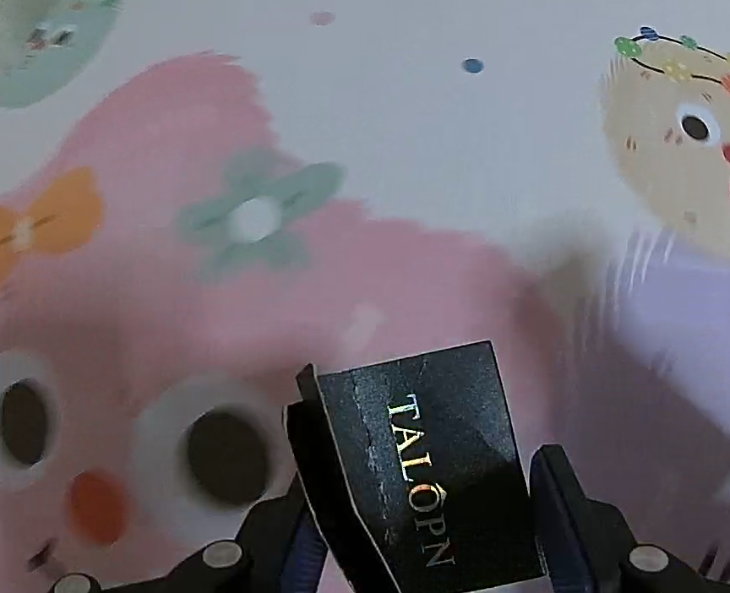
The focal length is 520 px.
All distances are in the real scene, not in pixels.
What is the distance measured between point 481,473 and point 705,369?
140 millimetres

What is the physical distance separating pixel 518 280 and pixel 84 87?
0.251 meters

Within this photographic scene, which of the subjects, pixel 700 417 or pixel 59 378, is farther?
pixel 59 378

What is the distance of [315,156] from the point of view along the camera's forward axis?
0.219 metres

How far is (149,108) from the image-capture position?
0.235 m

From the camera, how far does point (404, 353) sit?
0.629 ft

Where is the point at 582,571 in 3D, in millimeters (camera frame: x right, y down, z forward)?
(35, 45, 71)

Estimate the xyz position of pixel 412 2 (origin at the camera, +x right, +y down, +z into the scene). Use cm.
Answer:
(2.1, -15.9, 24.8)

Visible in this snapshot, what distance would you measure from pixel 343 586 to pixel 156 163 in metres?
0.197

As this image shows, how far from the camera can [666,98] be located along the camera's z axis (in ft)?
0.734

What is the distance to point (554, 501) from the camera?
0.297ft

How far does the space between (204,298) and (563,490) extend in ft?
0.512

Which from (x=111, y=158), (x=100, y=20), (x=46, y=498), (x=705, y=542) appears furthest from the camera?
(x=100, y=20)

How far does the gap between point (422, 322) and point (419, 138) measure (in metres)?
0.082

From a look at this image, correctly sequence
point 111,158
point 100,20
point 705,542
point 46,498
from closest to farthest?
point 705,542 < point 46,498 < point 111,158 < point 100,20

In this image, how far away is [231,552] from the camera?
0.258 feet

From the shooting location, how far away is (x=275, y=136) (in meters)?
0.224

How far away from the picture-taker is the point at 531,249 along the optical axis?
20.1cm

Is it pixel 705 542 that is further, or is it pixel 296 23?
pixel 296 23

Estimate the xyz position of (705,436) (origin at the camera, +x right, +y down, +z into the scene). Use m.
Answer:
(0.138, 0.056, 0.174)

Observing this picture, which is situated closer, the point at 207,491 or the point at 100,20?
the point at 207,491

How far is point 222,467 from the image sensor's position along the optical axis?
183 millimetres

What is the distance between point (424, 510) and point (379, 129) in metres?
0.168
